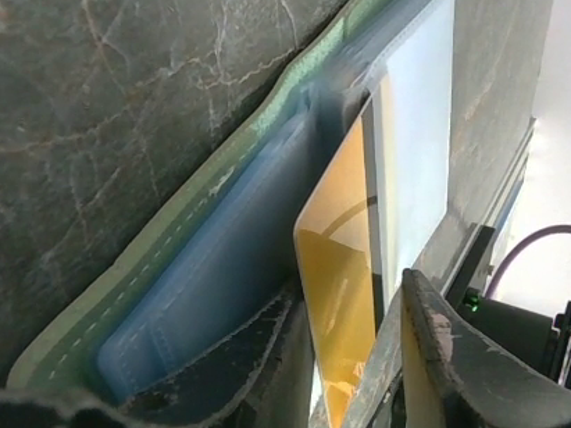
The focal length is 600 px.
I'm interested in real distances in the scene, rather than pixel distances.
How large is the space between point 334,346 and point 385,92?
0.218ft

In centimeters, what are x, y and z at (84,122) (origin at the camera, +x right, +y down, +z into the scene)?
(-2.7, -1.2, 8.5)

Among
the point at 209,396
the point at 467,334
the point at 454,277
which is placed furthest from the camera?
the point at 454,277

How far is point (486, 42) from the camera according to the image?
295 millimetres

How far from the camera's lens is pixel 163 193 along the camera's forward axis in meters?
0.103

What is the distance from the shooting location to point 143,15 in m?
0.089

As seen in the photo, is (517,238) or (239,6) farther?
(517,238)

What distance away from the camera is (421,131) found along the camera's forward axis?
7.01 inches

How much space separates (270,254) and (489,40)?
232 millimetres

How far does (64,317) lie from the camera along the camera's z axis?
90 mm

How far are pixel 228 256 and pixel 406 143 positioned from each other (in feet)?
0.260

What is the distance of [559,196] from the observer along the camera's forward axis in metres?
0.627

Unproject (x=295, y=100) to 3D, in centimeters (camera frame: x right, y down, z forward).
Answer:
(0.2, -2.4, 12.6)

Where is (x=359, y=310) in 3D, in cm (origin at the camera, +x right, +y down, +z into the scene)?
(2.1, 2.7, 16.9)

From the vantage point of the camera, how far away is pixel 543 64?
1.853ft

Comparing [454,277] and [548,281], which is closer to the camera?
[454,277]

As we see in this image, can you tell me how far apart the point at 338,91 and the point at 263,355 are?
62 millimetres

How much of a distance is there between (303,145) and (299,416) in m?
0.054

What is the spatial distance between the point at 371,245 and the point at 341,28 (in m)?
0.059

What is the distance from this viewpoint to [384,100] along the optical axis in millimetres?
146

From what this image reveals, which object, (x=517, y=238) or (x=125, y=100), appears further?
(x=517, y=238)

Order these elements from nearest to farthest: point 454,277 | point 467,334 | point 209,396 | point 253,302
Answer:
1. point 209,396
2. point 467,334
3. point 253,302
4. point 454,277

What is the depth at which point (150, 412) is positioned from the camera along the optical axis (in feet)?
0.235
